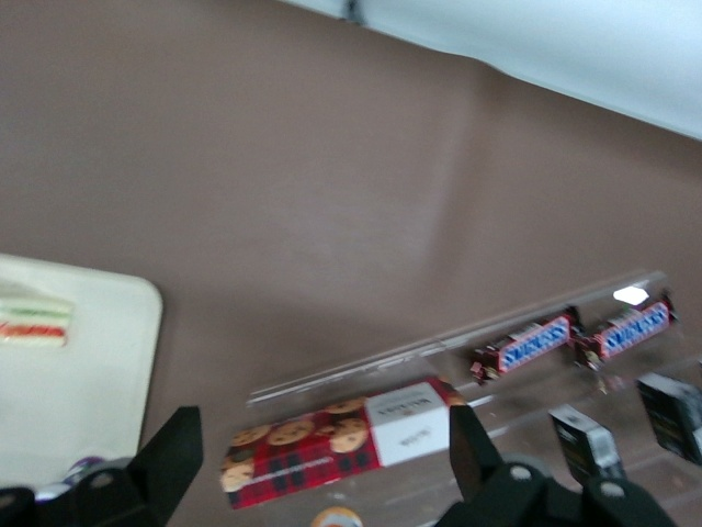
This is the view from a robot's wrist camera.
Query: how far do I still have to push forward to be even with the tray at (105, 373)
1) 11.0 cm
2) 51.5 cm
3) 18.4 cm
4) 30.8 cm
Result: 4) 30.8 cm
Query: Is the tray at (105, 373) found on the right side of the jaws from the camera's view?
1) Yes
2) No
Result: 2) No
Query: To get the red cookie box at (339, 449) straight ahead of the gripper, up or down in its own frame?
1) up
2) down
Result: 2) down
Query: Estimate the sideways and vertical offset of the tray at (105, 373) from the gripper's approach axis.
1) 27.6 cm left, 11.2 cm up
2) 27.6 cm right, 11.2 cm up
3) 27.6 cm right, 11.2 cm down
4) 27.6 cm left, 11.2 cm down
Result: 4) 27.6 cm left, 11.2 cm down
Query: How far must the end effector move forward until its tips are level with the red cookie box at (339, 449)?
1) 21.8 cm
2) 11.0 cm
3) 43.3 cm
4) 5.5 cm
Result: 1) 21.8 cm
